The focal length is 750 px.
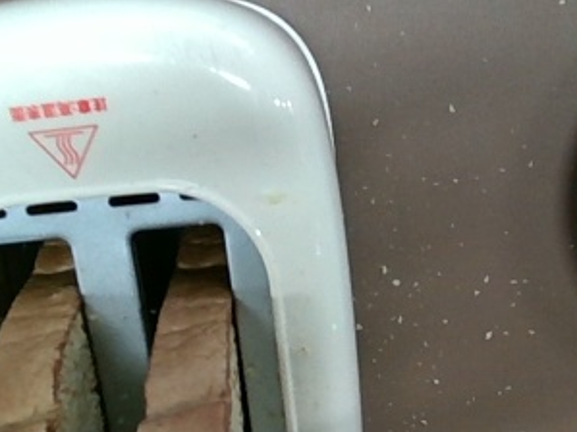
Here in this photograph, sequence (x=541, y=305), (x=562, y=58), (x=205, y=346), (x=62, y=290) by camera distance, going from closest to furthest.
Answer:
(x=205, y=346), (x=62, y=290), (x=562, y=58), (x=541, y=305)

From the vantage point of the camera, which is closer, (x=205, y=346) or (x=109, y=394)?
(x=205, y=346)

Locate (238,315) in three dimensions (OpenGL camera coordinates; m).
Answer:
(-0.014, -0.028, -0.209)

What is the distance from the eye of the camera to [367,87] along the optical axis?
0.350 m

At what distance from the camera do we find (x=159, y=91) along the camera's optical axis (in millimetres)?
190

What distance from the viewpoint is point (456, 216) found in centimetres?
36.4

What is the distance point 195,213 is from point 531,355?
0.248 m

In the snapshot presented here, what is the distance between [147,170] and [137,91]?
0.79 inches

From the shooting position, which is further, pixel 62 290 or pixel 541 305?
pixel 541 305

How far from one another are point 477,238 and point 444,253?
0.018m

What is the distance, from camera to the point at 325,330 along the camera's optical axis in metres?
0.207

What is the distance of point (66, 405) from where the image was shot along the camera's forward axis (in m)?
0.179

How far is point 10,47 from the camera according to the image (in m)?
0.189

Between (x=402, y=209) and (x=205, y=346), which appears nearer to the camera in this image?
(x=205, y=346)

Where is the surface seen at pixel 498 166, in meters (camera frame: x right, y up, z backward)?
(0.102, 0.024, -0.358)

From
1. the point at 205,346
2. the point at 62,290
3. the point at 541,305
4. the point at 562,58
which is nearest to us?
the point at 205,346

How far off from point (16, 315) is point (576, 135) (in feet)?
0.882

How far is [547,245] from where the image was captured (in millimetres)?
367

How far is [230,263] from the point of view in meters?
0.205

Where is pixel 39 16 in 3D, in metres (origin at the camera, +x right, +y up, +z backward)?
(-0.062, 0.049, -0.192)

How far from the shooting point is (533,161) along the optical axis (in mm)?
357

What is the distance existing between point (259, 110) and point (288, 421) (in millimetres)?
87

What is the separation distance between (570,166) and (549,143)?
16mm
